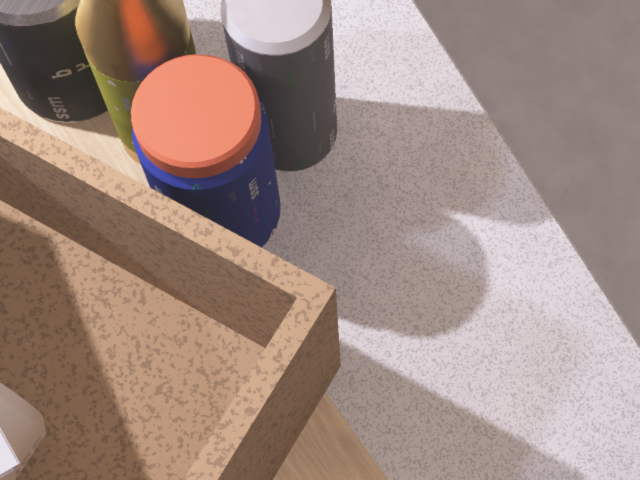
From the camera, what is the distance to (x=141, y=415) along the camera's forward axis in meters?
0.630

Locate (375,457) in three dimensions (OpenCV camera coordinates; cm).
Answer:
(2.9, 11.2, 62.1)

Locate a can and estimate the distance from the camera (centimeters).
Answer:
[288, 72], 58.1 centimeters

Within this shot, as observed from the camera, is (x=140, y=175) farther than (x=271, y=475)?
Yes

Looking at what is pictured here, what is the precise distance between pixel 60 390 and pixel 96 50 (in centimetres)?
18.2

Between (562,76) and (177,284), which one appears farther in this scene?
(562,76)

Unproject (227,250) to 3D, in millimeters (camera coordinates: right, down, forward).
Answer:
(-41, 5, 537)

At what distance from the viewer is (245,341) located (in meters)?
0.643

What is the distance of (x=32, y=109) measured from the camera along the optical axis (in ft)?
2.282

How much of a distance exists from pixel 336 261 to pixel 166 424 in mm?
128

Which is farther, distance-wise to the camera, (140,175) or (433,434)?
(140,175)

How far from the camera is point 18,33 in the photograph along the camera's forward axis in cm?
60.9

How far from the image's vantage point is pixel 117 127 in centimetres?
66.0

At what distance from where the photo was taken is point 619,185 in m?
1.401

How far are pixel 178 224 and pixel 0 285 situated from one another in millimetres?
165

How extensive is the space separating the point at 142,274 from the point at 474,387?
0.612 feet

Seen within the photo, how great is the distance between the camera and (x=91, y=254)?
0.666 metres

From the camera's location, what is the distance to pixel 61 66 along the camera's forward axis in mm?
641
